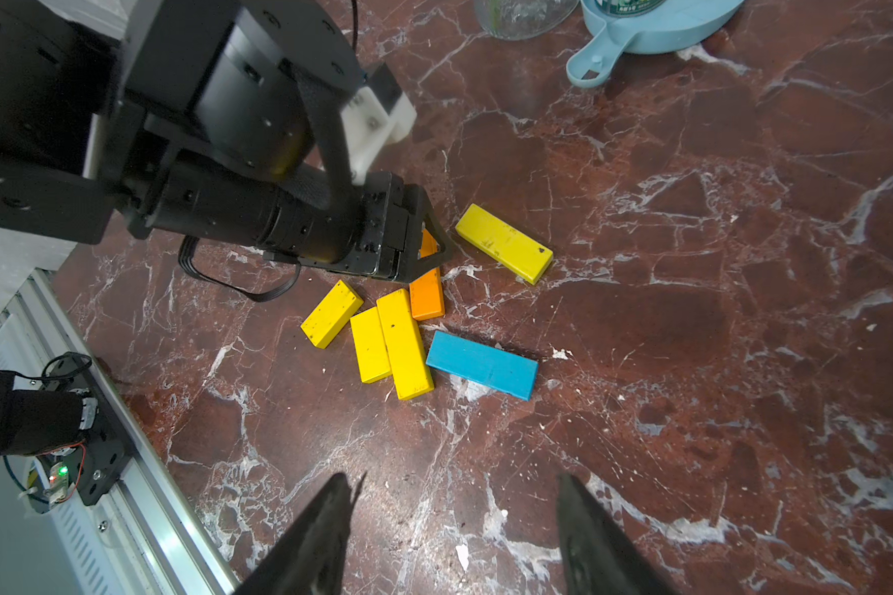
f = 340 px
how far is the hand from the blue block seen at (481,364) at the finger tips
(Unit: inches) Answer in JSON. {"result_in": 7.4}
